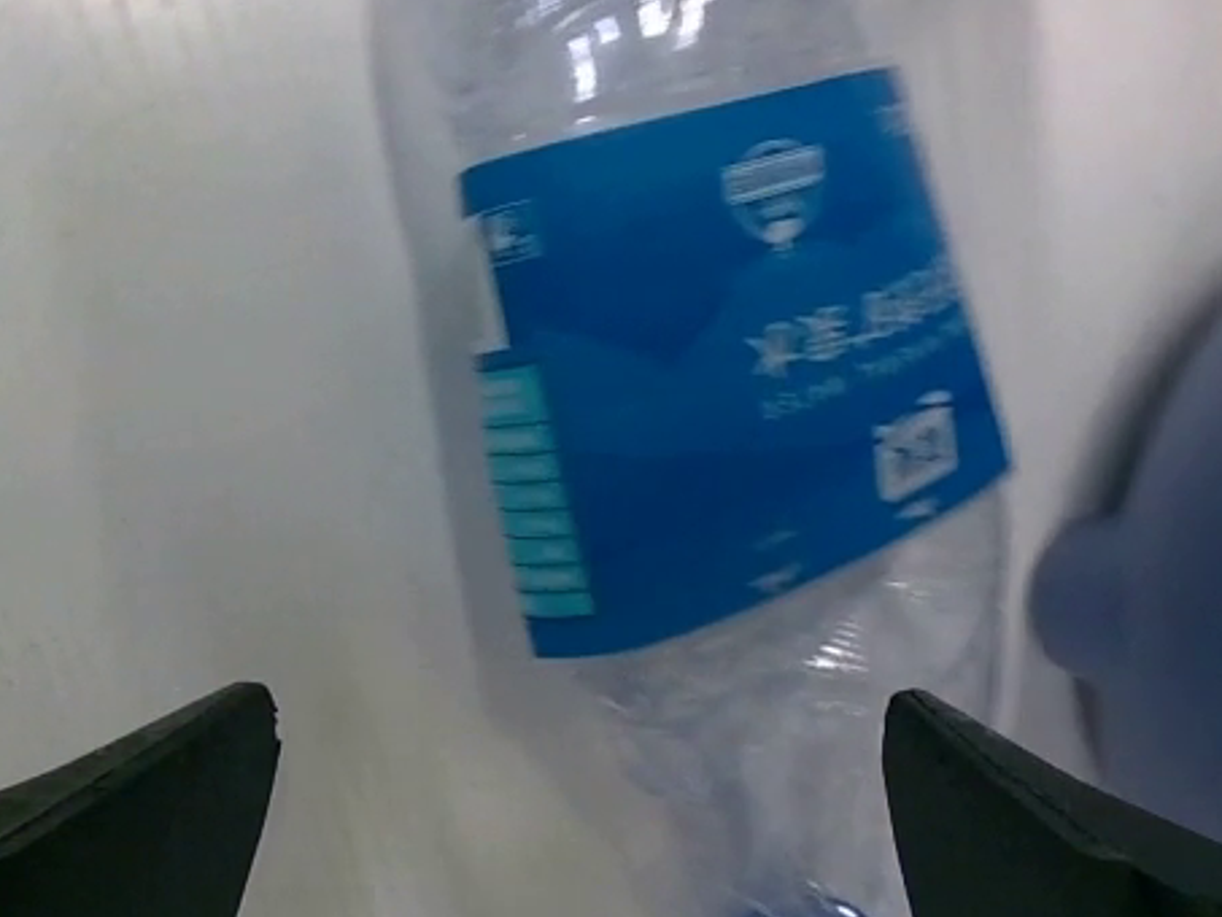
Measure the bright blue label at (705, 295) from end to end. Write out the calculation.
True size ≈ 6.2 cm
Edges: (662, 119), (780, 592)
Apparent size = √((780 - 662)² + (592 - 119)²) = 487 px
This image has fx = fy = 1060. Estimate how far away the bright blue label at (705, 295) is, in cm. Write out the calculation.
Depth = focal length × true size / apparent size = 1060 × 6.2 / 487 = 13.5 cm
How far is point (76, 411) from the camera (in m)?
0.150
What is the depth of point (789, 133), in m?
0.125
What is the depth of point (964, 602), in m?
0.181
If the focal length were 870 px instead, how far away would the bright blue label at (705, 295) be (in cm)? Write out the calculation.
Depth = focal length × true size / apparent size = 870 × 6.2 / 487 = 11.1 cm
